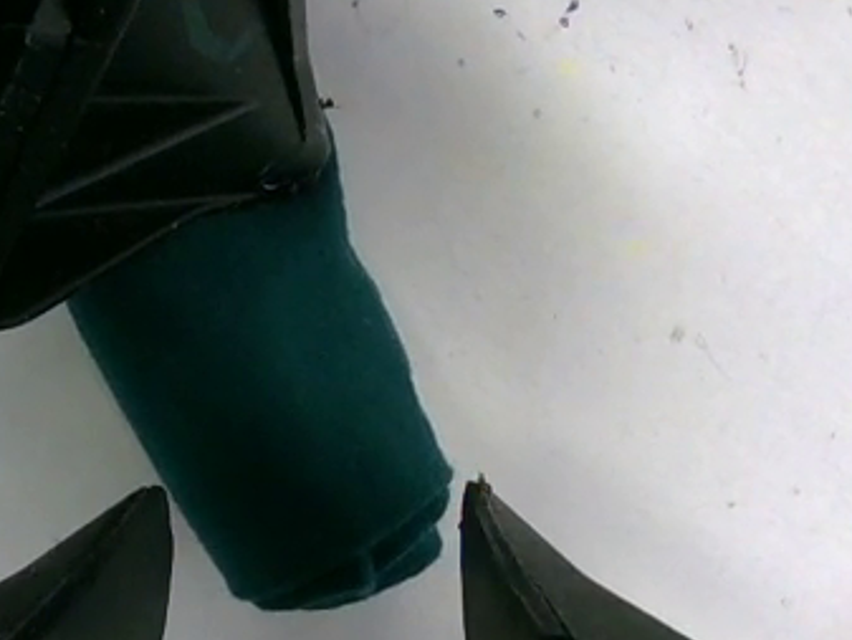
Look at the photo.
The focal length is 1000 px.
How wide do my fingers need to spread to hold the dark teal sock?
A. 16mm B. 47mm C. 27mm
Answer:
B. 47mm
how far away is the dark teal sock from the camera in this shot
A. 106mm B. 157mm C. 233mm
Answer:
B. 157mm
